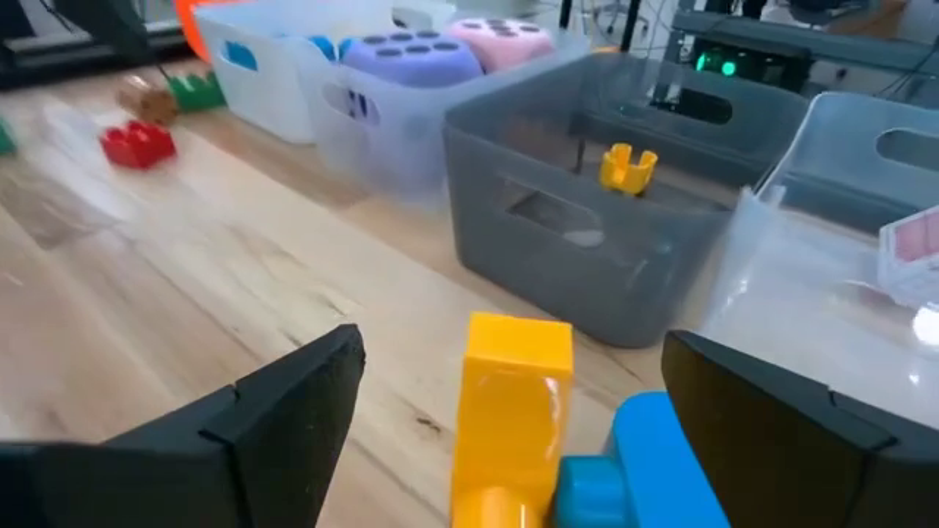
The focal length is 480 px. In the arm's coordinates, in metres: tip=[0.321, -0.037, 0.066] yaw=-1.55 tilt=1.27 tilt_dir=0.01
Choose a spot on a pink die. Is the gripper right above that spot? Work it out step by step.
Pink die: pixel (506, 43)
Going straight down, the gripper lands at: (501, 459)
Gap right in the picture ≈ 0.015 m
Gap up in the picture ≈ 0.288 m
Picture right, in the arm's axes = (cos(yaw), sin(yaw)) = (cos(-1.55), sin(-1.55)) = (0.021, -1.000)
Picture up, in the arm's axes = (-sin(yaw), cos(yaw)) = (1.000, 0.021)
Move = gap right × picture right + gap up × picture up = 0.015 × (0.021, -1.000) + 0.288 × (1.000, 0.021) = (0.288, -0.009) m
Target = tip + move = (0.321, -0.037) + (0.288, -0.009) = (0.609, -0.046) m
Length of the move = √(0.288² + (-0.009)²) = 0.288 m
Lined up (within 0.02 m)? 0.288 ≥ 0.02, so no
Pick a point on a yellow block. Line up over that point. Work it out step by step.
Yellow block: pixel (520, 349)
Going straight down, the gripper lands at: (501, 459)
Gap right in the picture ≈ 0.004 m
Gap up in the picture ≈ 0.020 m
Picture right, in the arm's axes = (cos(yaw), sin(yaw)) = (cos(-1.55), sin(-1.55)) = (0.021, -1.000)
Picture up, in the arm's axes = (-sin(yaw), cos(yaw)) = (1.000, 0.021)
Move = gap right × picture right + gap up × picture up = 0.004 × (0.021, -1.000) + 0.020 × (1.000, 0.021) = (0.020, -0.004) m
Target = tip + move = (0.321, -0.037) + (0.020, -0.004) = (0.341, -0.041) m
Length of the move = √(0.020² + (-0.004)²) = 0.02040 m
Lined up before the move (within 0.02 m)? 0.02040 ≥ 0.02, so no
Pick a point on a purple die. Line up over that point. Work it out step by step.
Purple die: pixel (418, 59)
Going straight down, the gripper lands at: (501, 459)
Gap right in the picture ≈ -0.041 m
Gap up in the picture ≈ 0.225 m
Picture right, in the arm's axes = (cos(yaw), sin(yaw)) = (cos(-1.55), sin(-1.55)) = (0.021, -1.000)
Picture up, in the arm's axes = (-sin(yaw), cos(yaw)) = (1.000, 0.021)
Move = gap right × picture right + gap up × picture up = -0.041 × (0.021, -1.000) + 0.225 × (1.000, 0.021) = (0.224, 0.046) m
Target = tip + move = (0.321, -0.037) + (0.224, 0.046) = (0.545, 0.009) m
Length of the move = √(0.224² + 0.046²) = 0.229 m
Lined up before the move (within 0.02 m)? 0.229 ≥ 0.02, so no
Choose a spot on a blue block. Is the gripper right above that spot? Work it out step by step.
Blue block: pixel (637, 486)
Going straight down, the gripper lands at: (501, 459)
Gap right in the picture ≈ 0.041 m
Gap up in the picture ≈ -0.003 m
Picture right, in the arm's axes = (cos(yaw), sin(yaw)) = (cos(-1.55), sin(-1.55)) = (0.021, -1.000)
Picture up, in the arm's axes = (-sin(yaw), cos(yaw)) = (1.000, 0.021)
Move = gap right × picture right + gap up × picture up = 0.041 × (0.021, -1.000) + (-0.003) × (1.000, 0.021) = (-0.002, -0.041) m
Target = tip + move = (0.321, -0.037) + (-0.002, -0.041) = (0.319, -0.078) m
Length of the move = √((-0.002)² + (-0.041)²) = 0.041 m
Lined up (within 0.02 m)? 0.041 ≥ 0.02, so no
